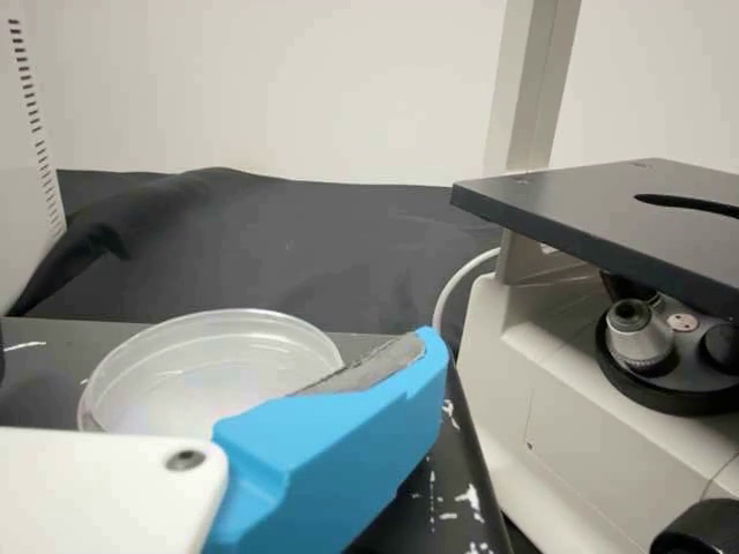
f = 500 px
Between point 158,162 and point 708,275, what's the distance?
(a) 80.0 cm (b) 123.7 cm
b
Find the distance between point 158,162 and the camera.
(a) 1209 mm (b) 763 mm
a
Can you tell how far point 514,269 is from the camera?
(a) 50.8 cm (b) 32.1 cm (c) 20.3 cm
b
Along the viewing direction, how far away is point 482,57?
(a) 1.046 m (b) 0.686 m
a
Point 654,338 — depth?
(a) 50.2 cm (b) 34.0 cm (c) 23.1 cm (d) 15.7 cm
c
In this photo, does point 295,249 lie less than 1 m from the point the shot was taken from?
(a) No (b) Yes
b
